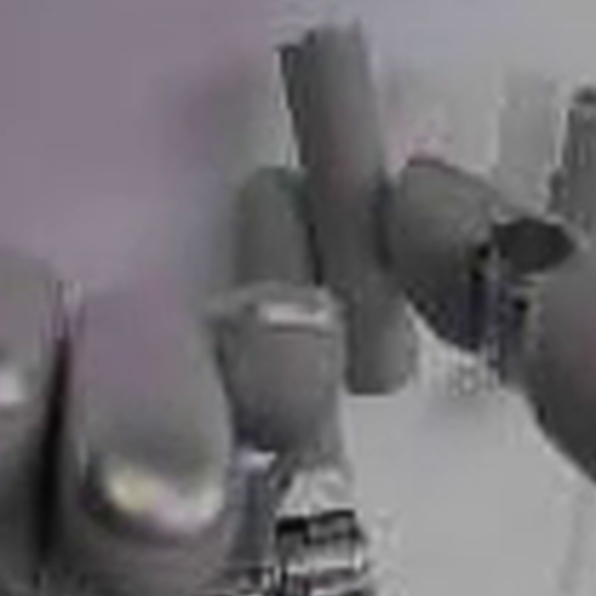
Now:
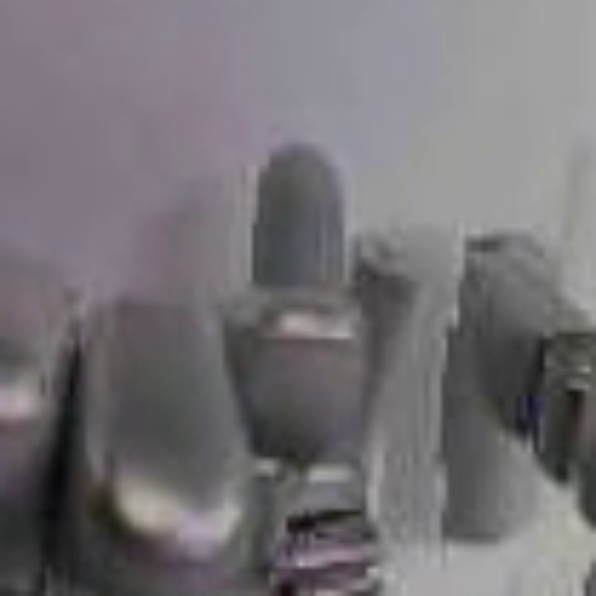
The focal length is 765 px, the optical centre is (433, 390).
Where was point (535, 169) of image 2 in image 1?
out of view
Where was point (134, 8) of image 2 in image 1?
out of view
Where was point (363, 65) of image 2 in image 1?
out of view
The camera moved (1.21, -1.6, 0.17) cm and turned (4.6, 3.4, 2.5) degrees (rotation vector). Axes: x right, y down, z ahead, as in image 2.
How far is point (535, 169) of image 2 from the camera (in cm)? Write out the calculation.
Same point in image 1: out of view, so can't triangulate
Depth by eye: about 21.8 cm
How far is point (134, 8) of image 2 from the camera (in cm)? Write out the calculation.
Same point in image 1: out of view, so can't triangulate
Depth by eye: about 11.7 cm
